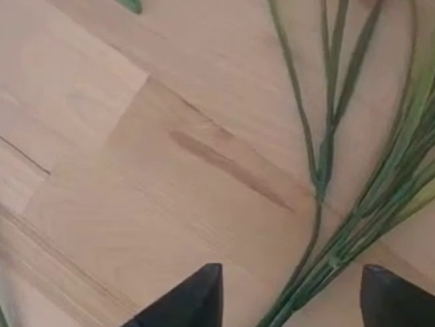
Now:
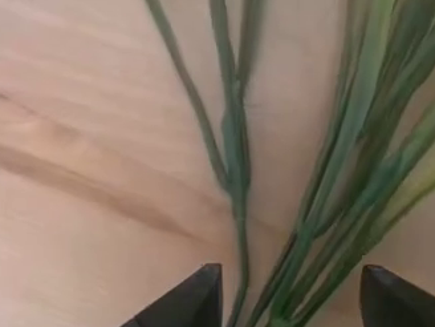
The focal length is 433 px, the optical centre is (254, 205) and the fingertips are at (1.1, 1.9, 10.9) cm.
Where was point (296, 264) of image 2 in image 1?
[349, 231]
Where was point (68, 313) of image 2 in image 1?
[208, 242]
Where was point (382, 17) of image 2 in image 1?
[420, 103]
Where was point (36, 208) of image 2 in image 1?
[200, 175]
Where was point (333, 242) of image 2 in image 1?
[372, 221]
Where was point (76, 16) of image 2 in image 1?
[247, 71]
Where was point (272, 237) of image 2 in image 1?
[335, 215]
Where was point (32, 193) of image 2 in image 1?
[200, 166]
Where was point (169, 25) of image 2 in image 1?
[298, 85]
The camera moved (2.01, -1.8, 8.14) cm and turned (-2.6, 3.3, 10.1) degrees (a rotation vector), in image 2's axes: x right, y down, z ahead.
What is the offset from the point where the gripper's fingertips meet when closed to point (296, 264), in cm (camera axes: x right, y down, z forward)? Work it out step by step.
Same point in image 1: (349, 231)
Lens distortion: small
Corrected for the turn = (349, 231) rotated by (2.6, -3.3, -10.1) degrees = (325, 197)
Disparity in y = 197 - 264 = -67 px
Pixels from centre = 197 - 205 = -8 px
Depth = (focal length · move down - pixels from centre · move ahead) / disparity = (433 · (-1.8) - (-8) · 8.14) / (-67) = (-779.4 - (-65.12)) / (-67) = -714.28 / (-67) = 10.7 cm
Right of the camera = (x - centre x) · depth / focal length = (296 - 254) · 10.7 / 433 = 1.0 cm
Down from the camera = (y - centre y) · depth / focal length = (264 - 205) · 10.7 / 433 = 1.5 cm
From the fingertips = (right, down, depth) - fingertips = (1.0, 1.5, 10.7) - (1.1, 1.9, 10.9) = (-0.1, -0.4, -0.2) cm
Is that point where the fingertips would close? yes
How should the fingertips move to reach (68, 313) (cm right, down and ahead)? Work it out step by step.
Same point in image 1: (208, 242)
Lens distortion: small
Corrected for the turn = (208, 242) rotated by (2.6, -3.3, -10.1) degrees = (188, 232)
Disparity in x = 188 - 68 = 120 px
Pixels from centre = 188 - 254 = -66 px
Depth = (focal length · move right - pixels from centre · move ahead) / disparity = (433 · 2.01 - (-66) · 8.14) / 120 = (870.33 - (-537.24)) / 120 = 1407.57 / 120 = 11.7 cm
Right of the camera = (x - centre x) · depth / focal length = (68 - 254) · 11.7 / 433 = -5.0 cm
Down from the camera = (y - centre y) · depth / focal length = (313 - 205) · 11.7 / 433 = 2.9 cm
From the fingertips = (right, down, depth) - fingertips = (-5.0, 2.9, 11.7) - (1.1, 1.9, 10.9) = (-6.1, 1.0, 0.8) cm
Is that point where the fingertips would close? no
